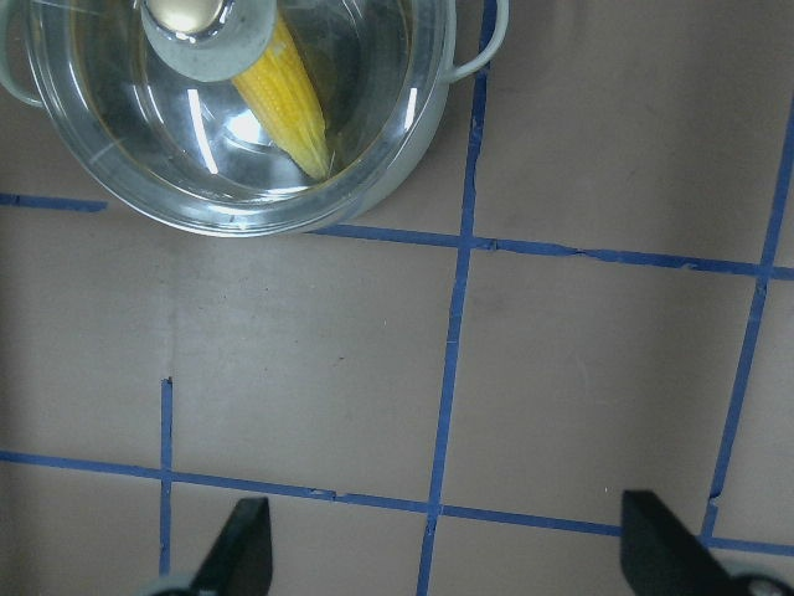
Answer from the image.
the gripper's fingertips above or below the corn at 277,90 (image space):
below
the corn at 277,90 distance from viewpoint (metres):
0.357
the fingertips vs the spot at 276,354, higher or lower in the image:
lower
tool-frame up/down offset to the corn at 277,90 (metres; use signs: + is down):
-0.164
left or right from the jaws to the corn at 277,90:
left
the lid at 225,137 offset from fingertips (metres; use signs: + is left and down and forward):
(0.139, -0.145, 0.274)
